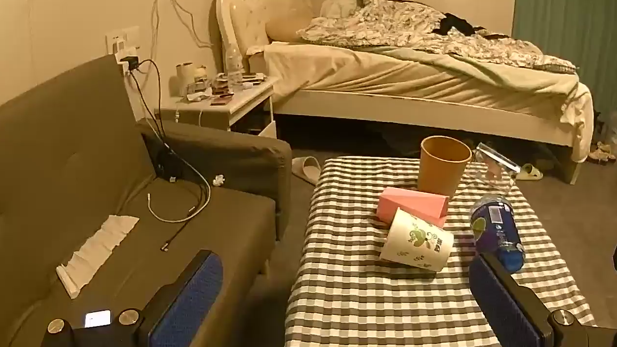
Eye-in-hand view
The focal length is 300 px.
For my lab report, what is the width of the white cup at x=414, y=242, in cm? 5.6cm.
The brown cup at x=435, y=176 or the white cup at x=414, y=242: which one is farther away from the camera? The brown cup.
